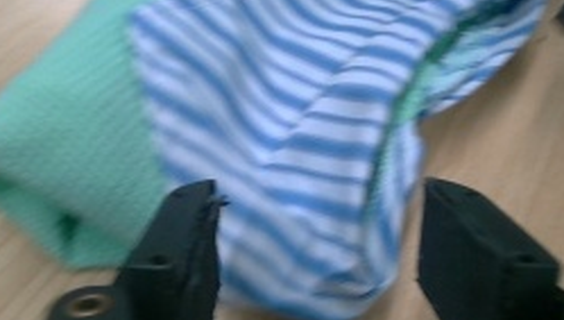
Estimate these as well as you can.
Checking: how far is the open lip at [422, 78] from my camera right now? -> Looks like 5.9in.
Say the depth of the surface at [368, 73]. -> Estimated at 5.4in.
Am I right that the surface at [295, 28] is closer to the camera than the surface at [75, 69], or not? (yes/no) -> No.
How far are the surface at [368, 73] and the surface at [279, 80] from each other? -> It comes to 1.0in.
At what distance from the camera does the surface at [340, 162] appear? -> I'd say 4.9in.
